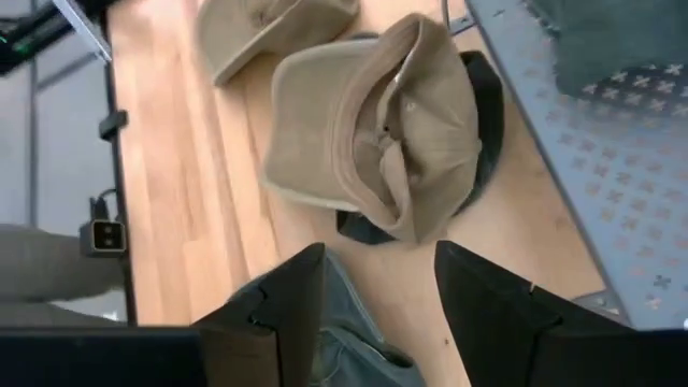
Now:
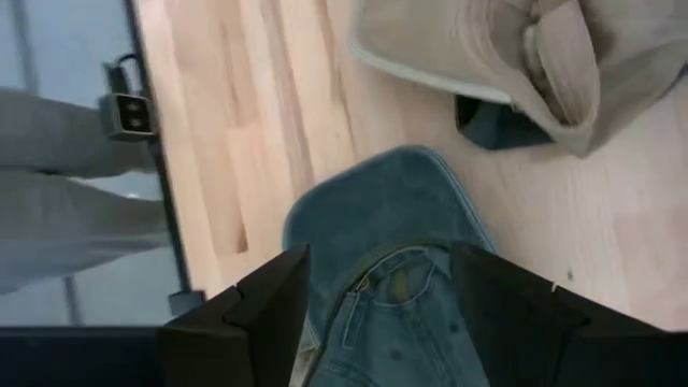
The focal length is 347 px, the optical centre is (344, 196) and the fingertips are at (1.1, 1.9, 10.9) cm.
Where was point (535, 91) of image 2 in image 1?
[381, 203]
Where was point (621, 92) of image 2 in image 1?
[444, 197]
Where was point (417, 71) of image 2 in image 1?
[305, 195]
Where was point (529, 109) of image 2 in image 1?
[370, 214]
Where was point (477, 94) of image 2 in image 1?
[342, 207]
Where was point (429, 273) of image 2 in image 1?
[338, 352]
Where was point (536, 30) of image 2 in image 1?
[383, 161]
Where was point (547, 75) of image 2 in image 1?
[390, 190]
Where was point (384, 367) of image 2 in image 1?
out of view
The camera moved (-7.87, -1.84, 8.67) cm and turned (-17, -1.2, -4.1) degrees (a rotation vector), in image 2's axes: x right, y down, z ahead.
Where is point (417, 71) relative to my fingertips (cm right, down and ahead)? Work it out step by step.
In image 1: (305, 195)
Lens distortion: small
Corrected for the turn = (305, 195) rotated by (17, 1.2, 4.1) degrees = (315, 86)
Parallax in x = 315 - 417 = -102 px
Pixels from centre = 315 - 344 = -29 px
Depth = (focal length × move right - pixels from centre × move ahead) / parallax = (347 × (-7.87) - (-29) × 8.67) / (-102) = (-2730.89 - (-251.43)) / (-102) = -2479.46 / (-102) = 24.3 cm
Right of the camera = (x - centre x) × depth / focal length = (417 - 344) × 24.3 / 347 = 5.1 cm
Down from the camera = (y - centre y) × depth / focal length = (71 - 196) × 24.3 / 347 = -8.8 cm
Offset = (right, down, depth) - fingertips = (5.1, -8.8, 24.3) - (1.1, 1.9, 10.9) = (4.0, -10.7, 13.4) cm
Between the fingers? no
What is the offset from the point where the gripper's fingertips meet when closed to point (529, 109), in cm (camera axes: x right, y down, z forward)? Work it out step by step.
In image 1: (370, 214)
Lens distortion: small
Corrected for the turn = (370, 214) rotated by (17, 1.2, 4.1) degrees = (381, 111)
Parallax in x = 381 - 529 = -148 px
Pixels from centre = 381 - 344 = 37 px
Depth = (focal length × move right - pixels from centre × move ahead) / parallax = (347 × (-7.87) - 37 × 8.67) / (-148) = (-2730.89 - 320.79) / (-148) = -3051.68 / (-148) = 20.6 cm
Right of the camera = (x - centre x) × depth / focal length = (529 - 344) × 20.6 / 347 = 11.0 cm
Down from the camera = (y - centre y) × depth / focal length = (109 - 196) × 20.6 / 347 = -5.2 cm
Offset = (right, down, depth) - fingertips = (11.0, -5.2, 20.6) - (1.1, 1.9, 10.9) = (9.9, -7.1, 9.7) cm
Between the fingers? no
